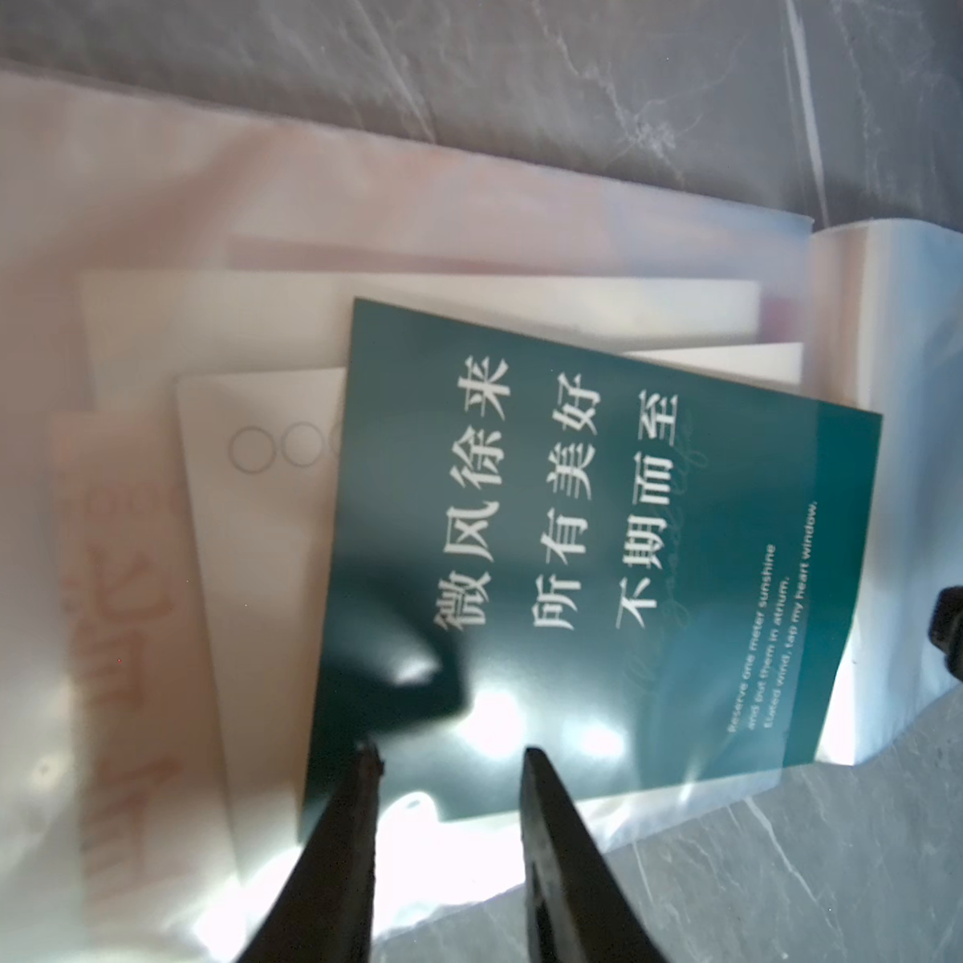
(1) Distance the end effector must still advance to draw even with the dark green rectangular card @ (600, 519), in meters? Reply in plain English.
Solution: The approach depth from the fingertips to the dark green rectangular card @ (600, 519) is about 0.037 m.
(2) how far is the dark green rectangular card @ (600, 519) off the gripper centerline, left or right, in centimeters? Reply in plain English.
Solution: Lining my fingers up with the dark green rectangular card @ (600, 519) takes a sideways move of 3.2 cm to the right.
